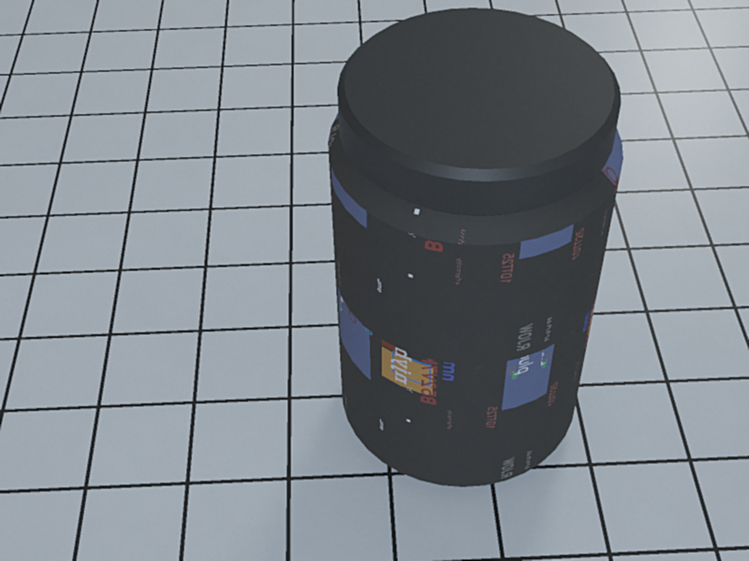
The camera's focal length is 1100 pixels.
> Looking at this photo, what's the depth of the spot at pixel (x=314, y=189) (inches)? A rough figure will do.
It's about 18 inches away.
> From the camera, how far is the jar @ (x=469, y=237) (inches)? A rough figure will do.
Close to 11 inches.
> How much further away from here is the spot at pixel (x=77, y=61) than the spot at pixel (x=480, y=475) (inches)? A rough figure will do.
Around 7 inches, I think.
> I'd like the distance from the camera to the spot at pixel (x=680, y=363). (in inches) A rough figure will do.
Roughly 15 inches.
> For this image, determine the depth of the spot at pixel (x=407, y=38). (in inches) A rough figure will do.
Approximately 12 inches.
